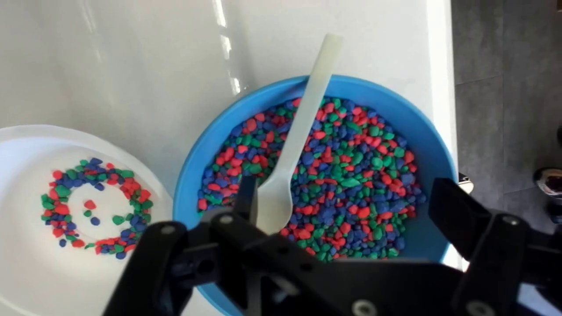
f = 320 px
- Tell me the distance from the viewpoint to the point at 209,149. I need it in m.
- approx. 0.197m
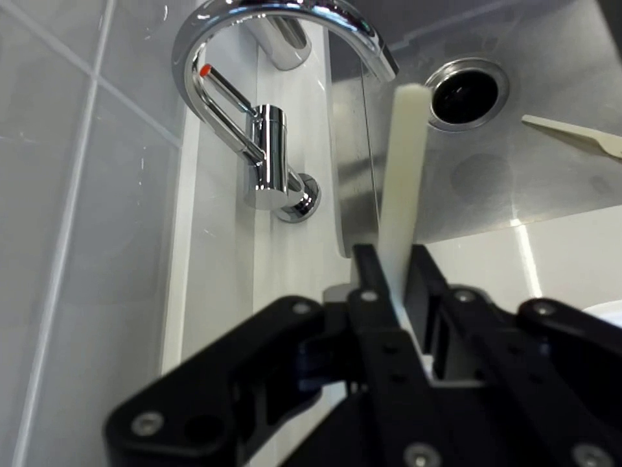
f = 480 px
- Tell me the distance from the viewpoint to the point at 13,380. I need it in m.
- approx. 0.261m
